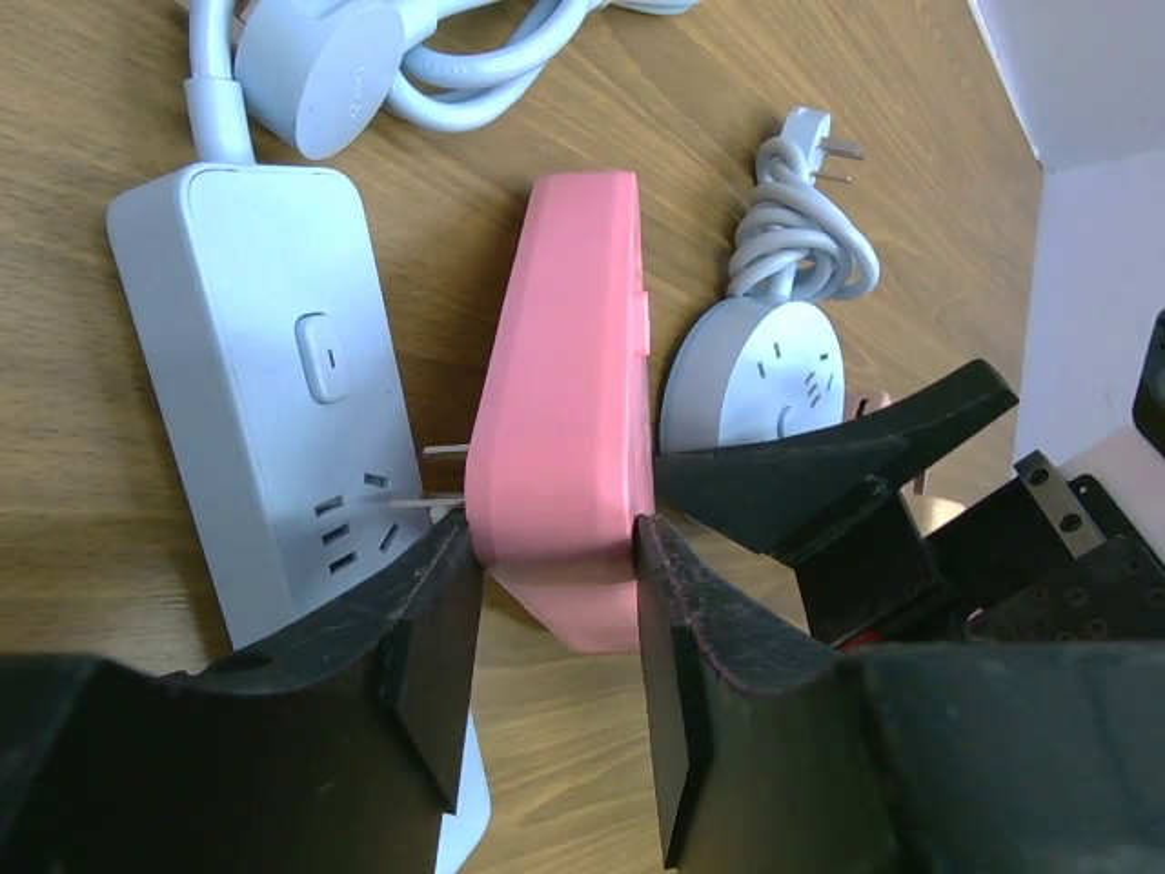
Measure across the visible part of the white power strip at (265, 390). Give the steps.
Actual size ≈ 4.7 cm
Opposite edges: (166, 421), (392, 352)
Apparent size = √((392 − 166)² + (421 − 352)²) = 236 px
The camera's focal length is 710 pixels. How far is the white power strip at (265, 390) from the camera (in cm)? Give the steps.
Distance from the camera = focal length × actual size / apparent size = 710 × 4.7 / 236 = 14.1 cm
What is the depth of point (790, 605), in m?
0.380
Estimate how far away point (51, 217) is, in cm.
13.4
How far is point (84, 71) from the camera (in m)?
0.136
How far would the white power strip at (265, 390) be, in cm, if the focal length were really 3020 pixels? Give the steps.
Distance from the camera = focal length × actual size / apparent size = 3020 × 4.7 / 236 = 60.1 cm
